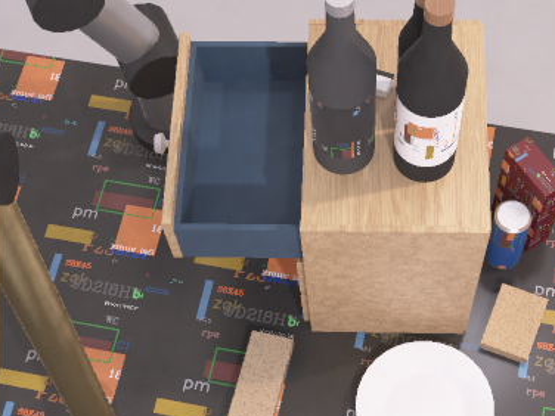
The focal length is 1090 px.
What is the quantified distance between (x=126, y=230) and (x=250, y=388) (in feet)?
1.100

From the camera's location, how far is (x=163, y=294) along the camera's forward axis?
1.661 meters

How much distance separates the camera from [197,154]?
1.485m

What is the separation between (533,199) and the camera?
1527mm

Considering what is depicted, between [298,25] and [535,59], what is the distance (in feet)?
2.068

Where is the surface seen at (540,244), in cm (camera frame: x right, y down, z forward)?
(40.3, 5.5, 165.4)

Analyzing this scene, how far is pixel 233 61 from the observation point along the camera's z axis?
1.499 metres

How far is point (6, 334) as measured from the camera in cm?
164.9

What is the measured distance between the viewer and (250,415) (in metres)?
1.542

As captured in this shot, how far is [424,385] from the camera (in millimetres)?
1563

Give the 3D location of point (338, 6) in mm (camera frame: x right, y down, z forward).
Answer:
(60, -197, 1080)

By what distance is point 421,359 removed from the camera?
157.2 centimetres

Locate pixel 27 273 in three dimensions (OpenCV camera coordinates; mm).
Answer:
(-232, 61, 1020)

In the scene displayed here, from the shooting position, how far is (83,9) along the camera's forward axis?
141.0cm
